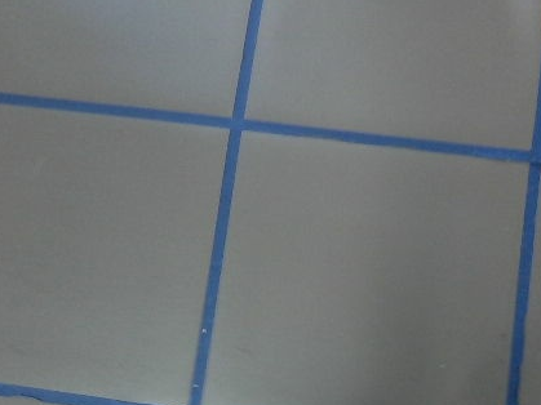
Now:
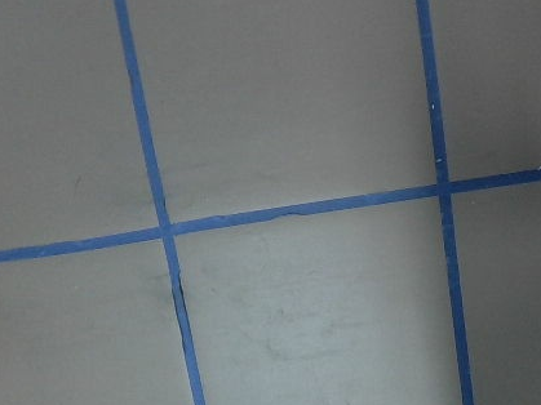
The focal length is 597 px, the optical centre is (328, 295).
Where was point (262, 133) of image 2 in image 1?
[31, 307]
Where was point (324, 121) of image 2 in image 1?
[95, 314]
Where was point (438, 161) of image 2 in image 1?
[194, 387]
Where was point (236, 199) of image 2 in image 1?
out of view
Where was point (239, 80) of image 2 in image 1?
[27, 251]
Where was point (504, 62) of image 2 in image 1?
[283, 309]
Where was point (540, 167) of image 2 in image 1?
out of view
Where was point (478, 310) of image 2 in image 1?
out of view
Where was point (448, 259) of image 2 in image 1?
out of view
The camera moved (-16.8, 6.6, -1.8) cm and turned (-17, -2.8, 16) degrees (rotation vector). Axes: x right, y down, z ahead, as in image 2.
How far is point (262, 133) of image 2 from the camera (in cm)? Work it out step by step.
Match in image 1: (31, 307)
Lens distortion: small
Without the rotation = (31, 307) rotated by (17, 2.8, -16) degrees = (51, 209)
Disparity in x = 51 - 262 = -211 px
Pixels from centre = 51 - 328 = -277 px
Depth = (focal length · move right - pixels from centre · move ahead) / disparity = (597 · (-16.8) - (-277) · (-1.8)) / (-211) = (-10029.6 - 498.6) / (-211) = -10528.2 / (-211) = 49.9 cm
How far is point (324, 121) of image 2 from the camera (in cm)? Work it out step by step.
Match in image 1: (95, 314)
Lens distortion: small
Without the rotation = (95, 314) rotated by (17, 2.8, -16) degrees = (113, 198)
Disparity in x = 113 - 324 = -211 px
Pixels from centre = 113 - 328 = -215 px
Depth = (focal length · move right - pixels from centre · move ahead) / disparity = (597 · (-16.8) - (-215) · (-1.8)) / (-211) = (-10029.6 - 387) / (-211) = -10416.6 / (-211) = 49.4 cm
